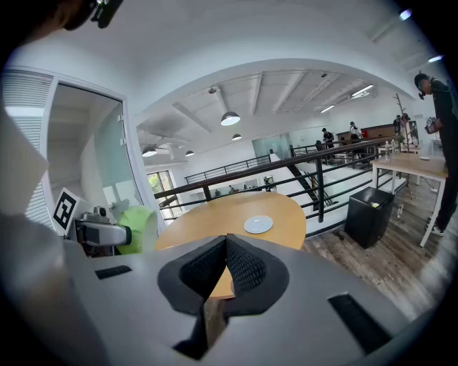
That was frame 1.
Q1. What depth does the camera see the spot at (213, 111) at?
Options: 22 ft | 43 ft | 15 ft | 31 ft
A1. 15 ft

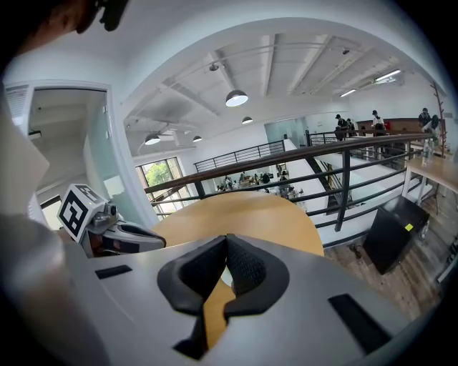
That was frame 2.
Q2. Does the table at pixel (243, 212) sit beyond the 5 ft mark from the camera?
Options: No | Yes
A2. No

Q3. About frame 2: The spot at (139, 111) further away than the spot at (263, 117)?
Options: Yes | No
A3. No

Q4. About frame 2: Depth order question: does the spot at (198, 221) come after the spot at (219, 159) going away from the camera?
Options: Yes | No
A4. No

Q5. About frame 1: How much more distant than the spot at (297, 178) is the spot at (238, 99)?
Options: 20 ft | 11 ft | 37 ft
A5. 11 ft

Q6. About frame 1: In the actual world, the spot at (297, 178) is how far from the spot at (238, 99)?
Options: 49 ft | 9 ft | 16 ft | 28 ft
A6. 16 ft

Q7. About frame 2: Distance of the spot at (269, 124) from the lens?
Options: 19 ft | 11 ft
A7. 19 ft

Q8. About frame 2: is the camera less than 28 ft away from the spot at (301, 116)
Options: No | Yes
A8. Yes

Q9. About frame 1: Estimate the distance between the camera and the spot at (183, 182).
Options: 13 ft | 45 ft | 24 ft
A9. 24 ft

